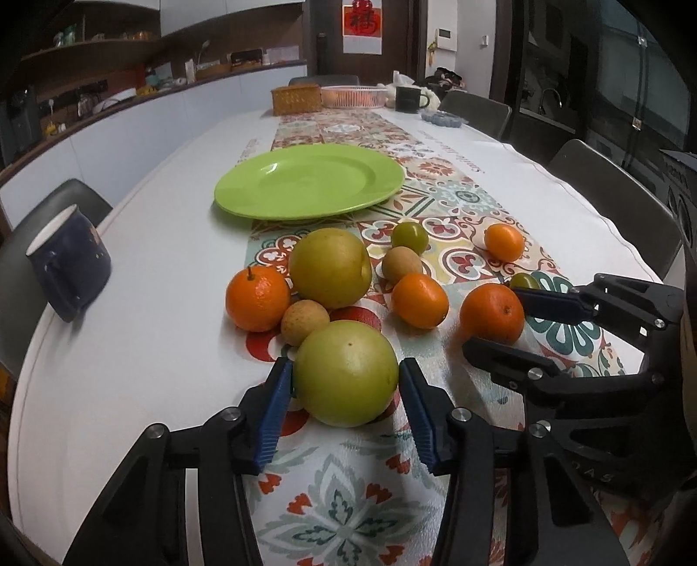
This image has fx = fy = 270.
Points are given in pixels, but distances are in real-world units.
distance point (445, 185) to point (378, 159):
95 mm
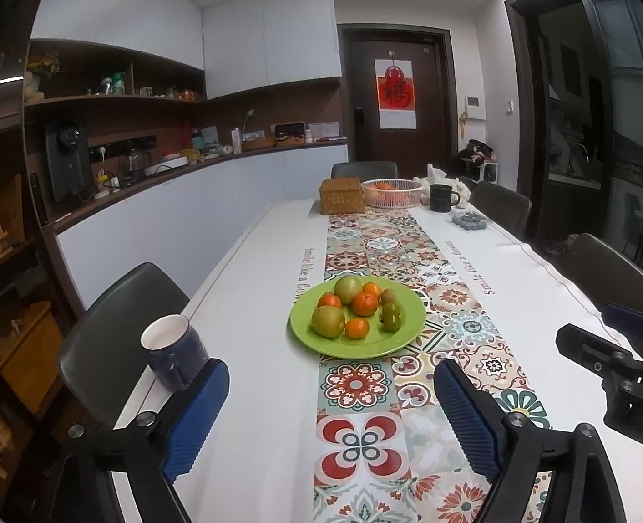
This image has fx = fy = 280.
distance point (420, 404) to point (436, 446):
63 mm
